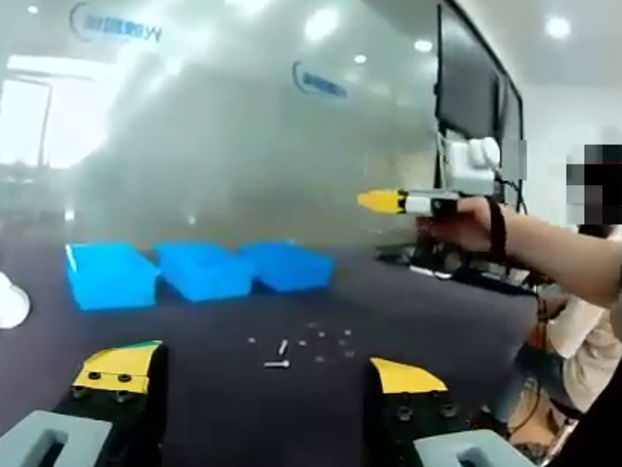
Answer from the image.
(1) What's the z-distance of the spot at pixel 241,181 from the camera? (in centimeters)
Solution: Somewhere near 84.4 centimeters.
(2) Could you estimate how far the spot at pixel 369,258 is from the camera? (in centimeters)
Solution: That's 96.6 centimeters.
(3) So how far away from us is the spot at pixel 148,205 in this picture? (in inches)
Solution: It's about 26.8 inches away.
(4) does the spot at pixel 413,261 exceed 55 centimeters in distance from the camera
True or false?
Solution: True
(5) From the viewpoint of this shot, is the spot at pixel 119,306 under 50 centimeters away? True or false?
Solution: True
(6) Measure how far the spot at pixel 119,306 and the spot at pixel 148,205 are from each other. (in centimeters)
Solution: Around 38.2 centimeters.
